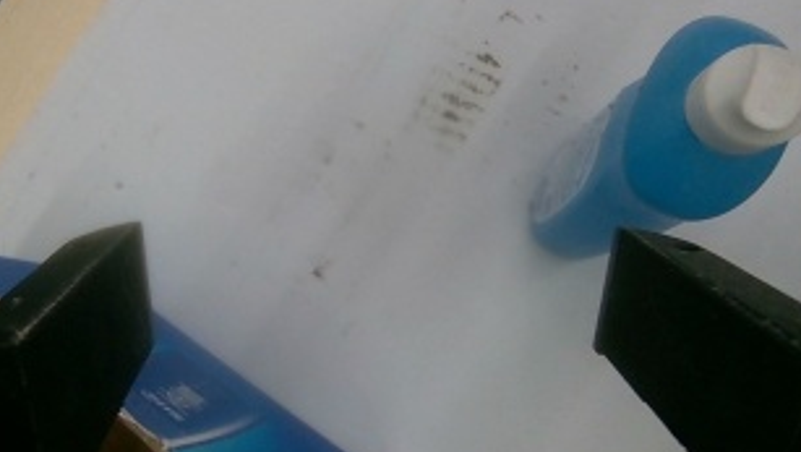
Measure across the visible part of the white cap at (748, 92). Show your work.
Real size ~ 3.2 cm
Endpoints: (735, 51), (767, 148)
Size in pixels = sqrt((767 - 735)**2 + (148 - 51)**2) = 102 px
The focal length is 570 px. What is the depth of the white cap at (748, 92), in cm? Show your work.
Depth = focal length * real size / size in pixels = 570 * 3.2 / 102 = 17.9 cm
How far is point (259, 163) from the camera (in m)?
0.389
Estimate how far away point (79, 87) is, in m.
0.414
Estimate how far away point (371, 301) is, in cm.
36.8
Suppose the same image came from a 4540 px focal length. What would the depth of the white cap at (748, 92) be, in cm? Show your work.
Depth = focal length * real size / size in pixels = 4540 * 3.2 / 102 = 142.4 cm
